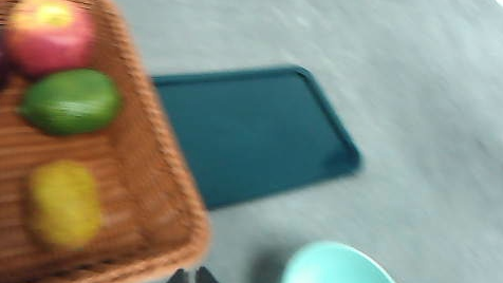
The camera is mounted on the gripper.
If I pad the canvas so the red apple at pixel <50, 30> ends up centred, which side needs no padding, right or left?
right
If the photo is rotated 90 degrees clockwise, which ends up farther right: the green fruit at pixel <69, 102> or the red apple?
the red apple
